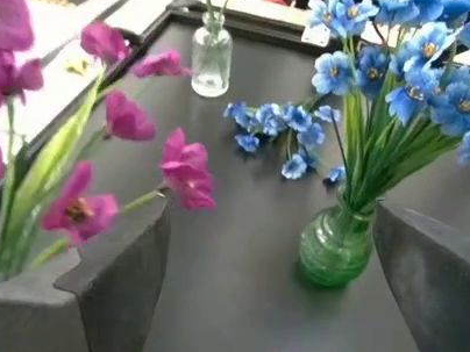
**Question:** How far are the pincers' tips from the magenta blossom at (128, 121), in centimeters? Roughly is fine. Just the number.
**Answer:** 10

